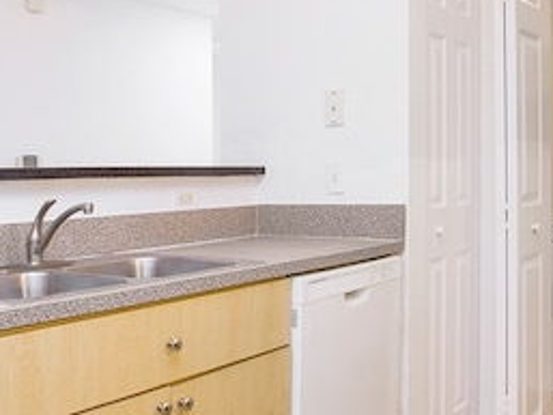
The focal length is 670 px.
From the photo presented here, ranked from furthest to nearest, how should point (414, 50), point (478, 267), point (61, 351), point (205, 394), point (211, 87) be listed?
point (211, 87), point (478, 267), point (414, 50), point (205, 394), point (61, 351)

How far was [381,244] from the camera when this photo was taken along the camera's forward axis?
2.21 m

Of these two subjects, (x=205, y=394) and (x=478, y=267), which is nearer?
(x=205, y=394)

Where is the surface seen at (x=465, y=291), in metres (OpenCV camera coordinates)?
(0.71, 0.32, 2.76)

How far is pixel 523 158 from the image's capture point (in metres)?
2.56

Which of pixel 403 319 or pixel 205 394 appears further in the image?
pixel 403 319

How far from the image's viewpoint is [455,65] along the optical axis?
8.64 ft

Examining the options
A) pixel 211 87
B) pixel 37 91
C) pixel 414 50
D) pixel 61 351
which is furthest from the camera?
pixel 211 87

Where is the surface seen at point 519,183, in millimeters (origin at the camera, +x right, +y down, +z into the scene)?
(836, -89, 2532)

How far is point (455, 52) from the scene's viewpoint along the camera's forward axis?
2.63 m

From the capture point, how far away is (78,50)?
408cm

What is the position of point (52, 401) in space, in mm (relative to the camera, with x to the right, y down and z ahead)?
(-412, 354, 1183)

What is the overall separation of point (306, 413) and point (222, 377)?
35 cm

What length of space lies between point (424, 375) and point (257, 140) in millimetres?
1040

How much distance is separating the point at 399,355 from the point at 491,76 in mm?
1239

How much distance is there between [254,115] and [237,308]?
47.5 inches

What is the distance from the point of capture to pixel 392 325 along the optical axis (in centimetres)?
223

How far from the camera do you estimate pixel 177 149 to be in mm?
4949

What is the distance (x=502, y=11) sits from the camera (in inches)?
97.2

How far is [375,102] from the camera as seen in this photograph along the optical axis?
2.33 meters

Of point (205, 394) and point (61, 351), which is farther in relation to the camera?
point (205, 394)

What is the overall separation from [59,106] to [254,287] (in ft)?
8.99

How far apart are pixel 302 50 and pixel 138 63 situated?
7.73 ft
